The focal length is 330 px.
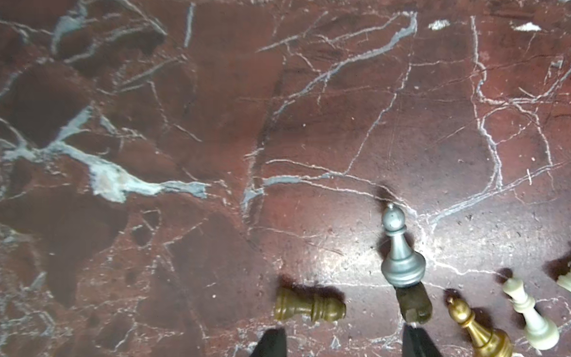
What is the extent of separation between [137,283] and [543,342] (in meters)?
0.247

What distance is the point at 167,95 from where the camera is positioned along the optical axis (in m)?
0.193

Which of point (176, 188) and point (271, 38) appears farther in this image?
point (176, 188)

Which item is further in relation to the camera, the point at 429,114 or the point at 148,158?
the point at 148,158

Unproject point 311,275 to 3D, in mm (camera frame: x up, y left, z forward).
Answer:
(-55, -18, 205)

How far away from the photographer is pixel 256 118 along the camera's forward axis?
0.188 metres

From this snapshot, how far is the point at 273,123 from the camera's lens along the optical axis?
18.7 centimetres

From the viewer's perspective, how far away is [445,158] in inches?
6.95

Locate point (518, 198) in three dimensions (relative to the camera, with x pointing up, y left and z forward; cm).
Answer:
(-1.1, -13.9, 17.5)

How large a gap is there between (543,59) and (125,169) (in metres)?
0.245

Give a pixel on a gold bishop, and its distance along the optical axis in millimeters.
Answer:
[483, 336], 183 millimeters

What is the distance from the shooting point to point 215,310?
21.9cm

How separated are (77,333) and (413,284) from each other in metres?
0.209

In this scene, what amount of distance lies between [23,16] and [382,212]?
0.219 metres

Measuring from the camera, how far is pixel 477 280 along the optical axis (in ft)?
0.624

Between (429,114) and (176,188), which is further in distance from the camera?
(176,188)

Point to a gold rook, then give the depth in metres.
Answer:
[309,305], 0.198 metres

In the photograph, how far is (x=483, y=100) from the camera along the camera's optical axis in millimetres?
166

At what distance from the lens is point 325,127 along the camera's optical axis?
7.22 inches
